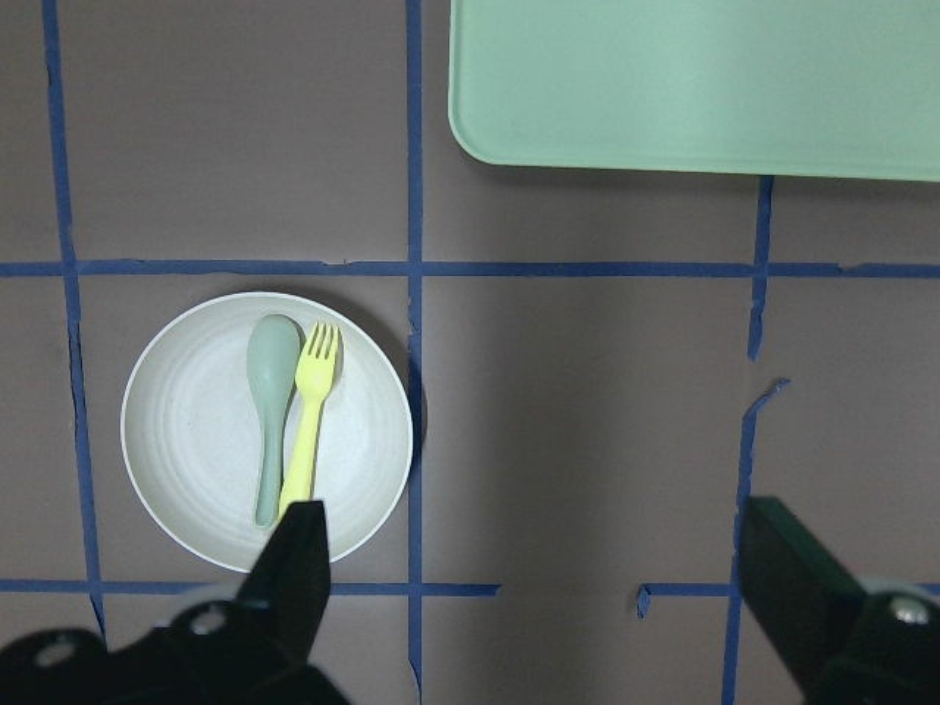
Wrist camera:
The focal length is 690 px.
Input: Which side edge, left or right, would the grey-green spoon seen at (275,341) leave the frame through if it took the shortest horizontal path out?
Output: left
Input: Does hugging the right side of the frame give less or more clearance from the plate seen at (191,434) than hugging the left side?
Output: more
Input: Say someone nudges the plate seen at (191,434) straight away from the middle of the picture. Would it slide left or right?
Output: left
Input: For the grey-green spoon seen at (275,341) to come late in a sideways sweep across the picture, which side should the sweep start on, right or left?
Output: right
